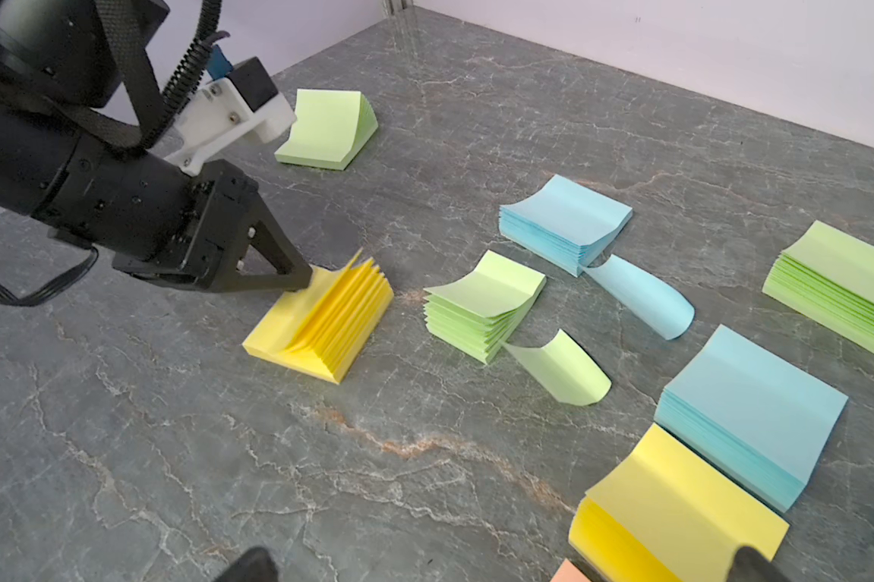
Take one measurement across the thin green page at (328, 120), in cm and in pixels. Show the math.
True span ≈ 8.2 cm
Endpoints: (322, 167), (332, 90)
Span in pixels = √((332 - 322)² + (167 - 90)²) = 78 px
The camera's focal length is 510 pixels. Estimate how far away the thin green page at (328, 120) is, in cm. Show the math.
Depth = focal length · true span / span in pixels = 510 · 8.2 / 78 = 53.6 cm
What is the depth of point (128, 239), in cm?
26.1
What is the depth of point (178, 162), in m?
0.286
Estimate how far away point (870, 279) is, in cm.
33.8
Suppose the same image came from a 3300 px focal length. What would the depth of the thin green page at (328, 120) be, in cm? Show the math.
Depth = focal length · true span / span in pixels = 3300 · 8.2 / 78 = 346.9 cm
